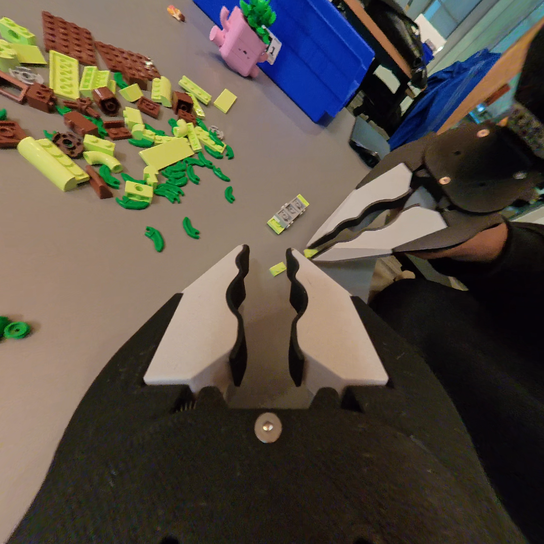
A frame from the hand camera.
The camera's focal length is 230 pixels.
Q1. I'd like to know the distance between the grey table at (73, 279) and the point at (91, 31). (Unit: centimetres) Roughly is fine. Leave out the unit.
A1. 25

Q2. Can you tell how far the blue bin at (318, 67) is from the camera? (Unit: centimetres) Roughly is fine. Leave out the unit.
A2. 35

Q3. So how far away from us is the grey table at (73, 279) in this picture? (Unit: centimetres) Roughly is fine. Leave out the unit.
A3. 12

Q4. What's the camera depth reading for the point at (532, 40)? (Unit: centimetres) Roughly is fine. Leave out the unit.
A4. 10

